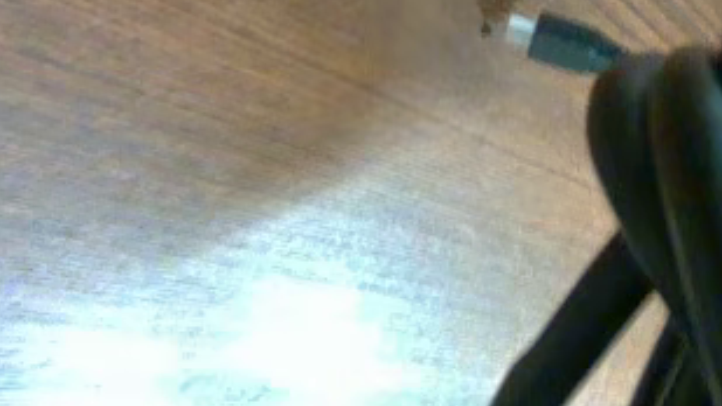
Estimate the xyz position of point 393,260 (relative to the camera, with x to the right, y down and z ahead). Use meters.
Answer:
(0.013, 0.022, 0.289)

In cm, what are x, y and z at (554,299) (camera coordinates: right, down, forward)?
(9.3, 4.7, 35.4)

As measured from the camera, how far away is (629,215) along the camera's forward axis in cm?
8.2

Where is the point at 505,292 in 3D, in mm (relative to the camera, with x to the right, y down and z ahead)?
(64, 40, 332)

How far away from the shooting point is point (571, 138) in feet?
1.039

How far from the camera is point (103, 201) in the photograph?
22.5 cm

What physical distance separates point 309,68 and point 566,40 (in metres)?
0.104

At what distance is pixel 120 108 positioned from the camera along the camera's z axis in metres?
0.217

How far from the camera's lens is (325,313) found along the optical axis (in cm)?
28.2

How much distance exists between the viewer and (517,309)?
34.1 centimetres

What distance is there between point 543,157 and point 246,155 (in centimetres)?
13.1

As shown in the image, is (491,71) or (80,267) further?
(491,71)

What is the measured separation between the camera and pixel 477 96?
0.280 meters

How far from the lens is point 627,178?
0.081 m

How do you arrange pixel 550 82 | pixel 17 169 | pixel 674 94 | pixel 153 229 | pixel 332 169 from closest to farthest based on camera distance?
pixel 674 94, pixel 17 169, pixel 153 229, pixel 332 169, pixel 550 82

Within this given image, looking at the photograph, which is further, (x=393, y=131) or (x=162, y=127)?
(x=393, y=131)

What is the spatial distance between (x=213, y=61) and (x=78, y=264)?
2.65 inches

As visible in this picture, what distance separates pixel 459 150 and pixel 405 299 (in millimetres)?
63

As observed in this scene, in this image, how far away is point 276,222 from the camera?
0.256m

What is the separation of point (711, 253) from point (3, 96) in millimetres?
181

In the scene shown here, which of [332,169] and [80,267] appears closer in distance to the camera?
[80,267]

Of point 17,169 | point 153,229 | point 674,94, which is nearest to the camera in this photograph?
point 674,94

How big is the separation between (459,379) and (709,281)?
0.279m
